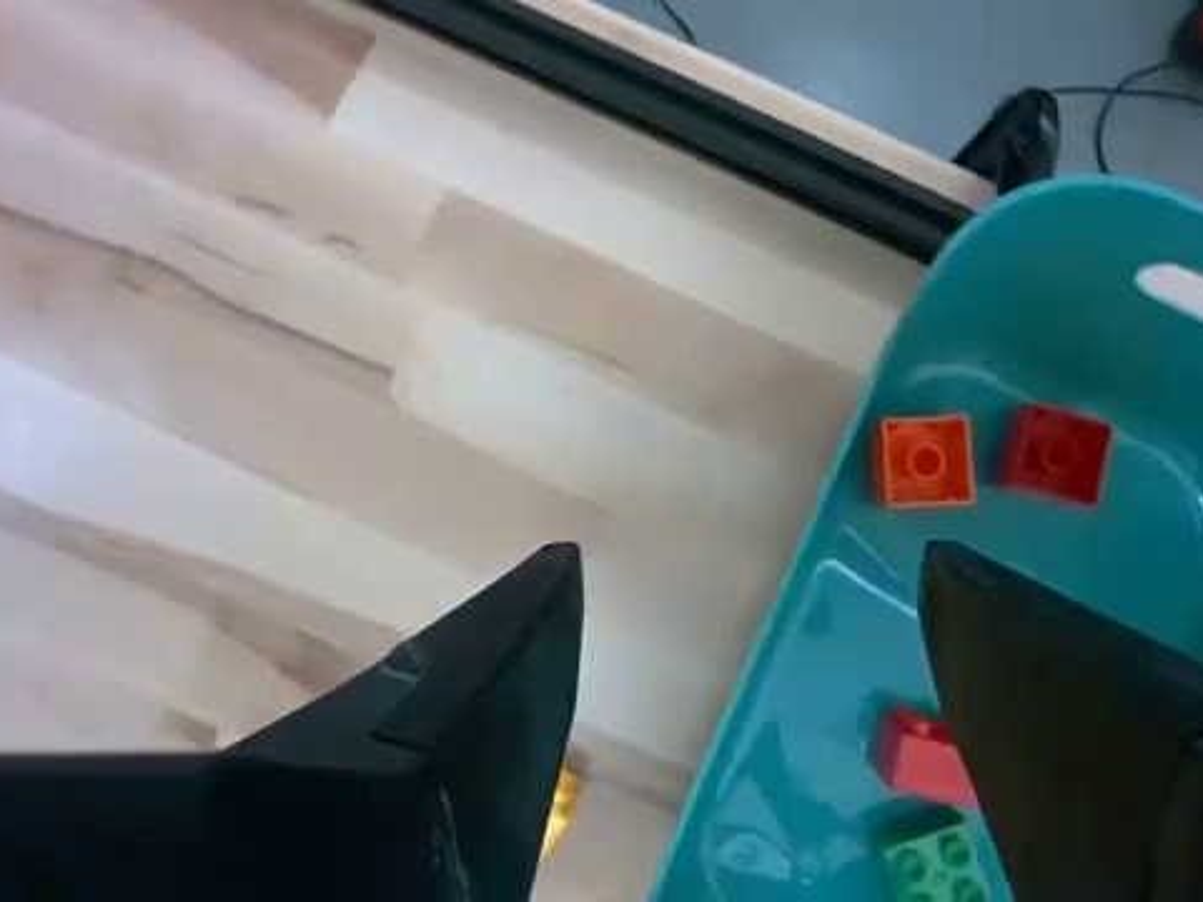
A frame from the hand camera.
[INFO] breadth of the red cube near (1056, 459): 3.7 cm
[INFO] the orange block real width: 3.6 cm
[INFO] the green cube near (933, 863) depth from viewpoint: 28.9 cm
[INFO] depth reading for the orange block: 29.8 cm
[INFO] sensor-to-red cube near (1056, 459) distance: 29.8 cm
